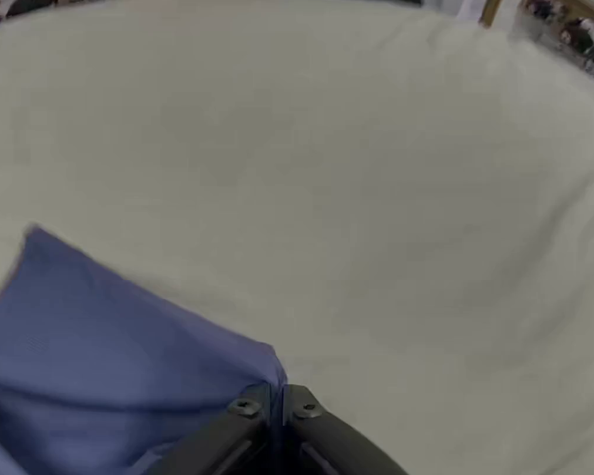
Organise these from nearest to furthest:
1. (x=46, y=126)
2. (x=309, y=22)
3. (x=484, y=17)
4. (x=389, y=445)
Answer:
(x=389, y=445)
(x=46, y=126)
(x=309, y=22)
(x=484, y=17)

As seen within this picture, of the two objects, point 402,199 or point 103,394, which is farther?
point 402,199

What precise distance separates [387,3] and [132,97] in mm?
540

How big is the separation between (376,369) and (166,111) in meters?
0.255

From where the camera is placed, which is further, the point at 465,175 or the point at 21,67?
the point at 21,67

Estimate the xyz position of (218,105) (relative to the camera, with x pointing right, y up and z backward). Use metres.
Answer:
(-0.067, 0.114, -0.268)

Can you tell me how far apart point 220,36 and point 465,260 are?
381 millimetres

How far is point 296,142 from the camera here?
243 mm

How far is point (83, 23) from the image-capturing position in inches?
18.00

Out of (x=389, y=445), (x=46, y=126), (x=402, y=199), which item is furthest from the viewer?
(x=46, y=126)

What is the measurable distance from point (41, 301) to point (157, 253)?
71mm

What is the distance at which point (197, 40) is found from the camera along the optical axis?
1.191 ft

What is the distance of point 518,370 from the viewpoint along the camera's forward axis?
0.501 feet

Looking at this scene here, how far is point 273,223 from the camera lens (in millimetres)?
198

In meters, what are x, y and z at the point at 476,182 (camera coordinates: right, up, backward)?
(0.139, 0.042, -0.234)

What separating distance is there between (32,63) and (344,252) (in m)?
0.530

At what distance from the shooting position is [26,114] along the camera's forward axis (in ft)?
0.874

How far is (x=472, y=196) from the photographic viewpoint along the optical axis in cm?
22.4

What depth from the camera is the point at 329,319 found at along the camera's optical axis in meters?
0.166

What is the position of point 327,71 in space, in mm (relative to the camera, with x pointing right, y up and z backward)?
(33, 170, -316)

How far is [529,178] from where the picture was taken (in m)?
0.246

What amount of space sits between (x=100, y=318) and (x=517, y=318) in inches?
8.82
